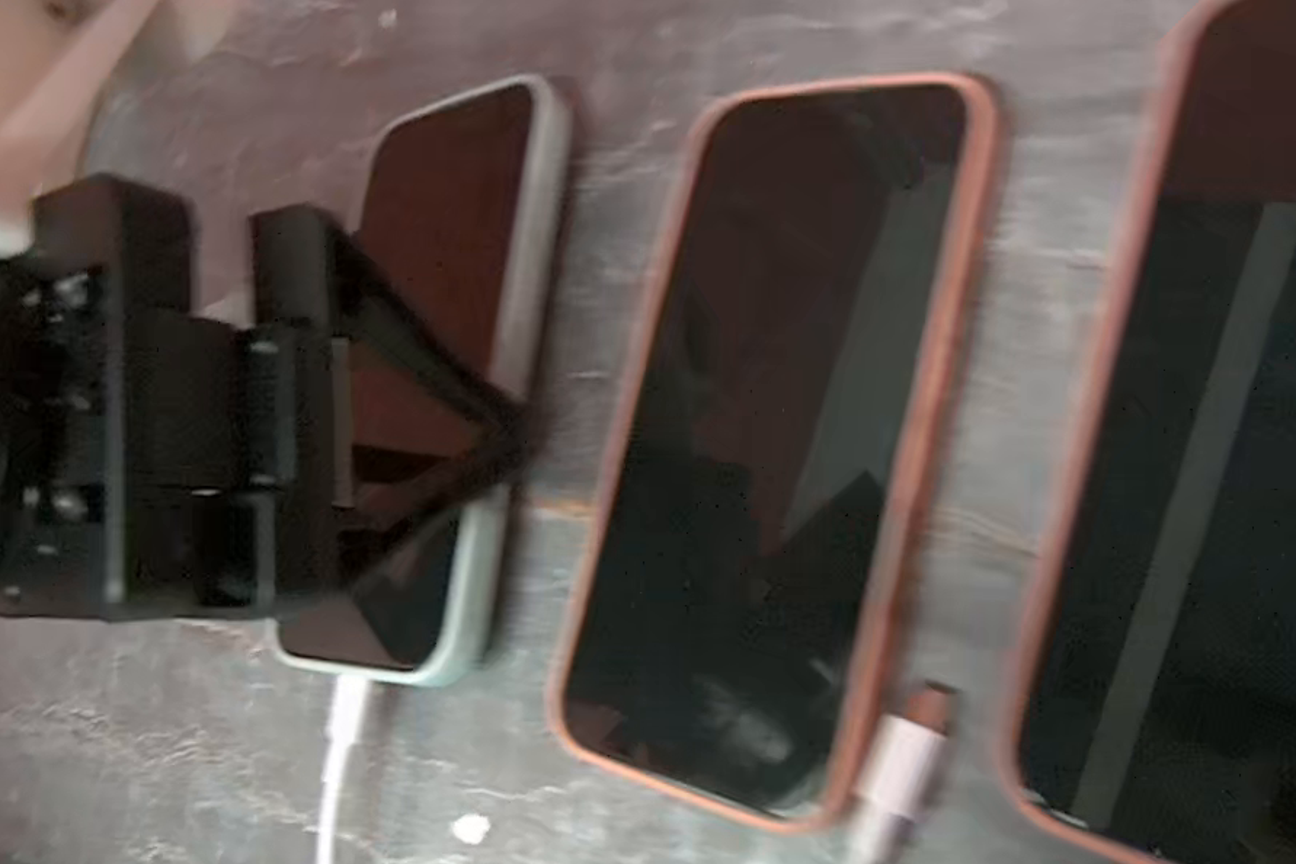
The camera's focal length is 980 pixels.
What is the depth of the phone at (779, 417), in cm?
20.3
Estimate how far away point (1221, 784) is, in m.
0.157
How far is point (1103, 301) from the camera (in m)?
0.191
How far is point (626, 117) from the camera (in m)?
0.268
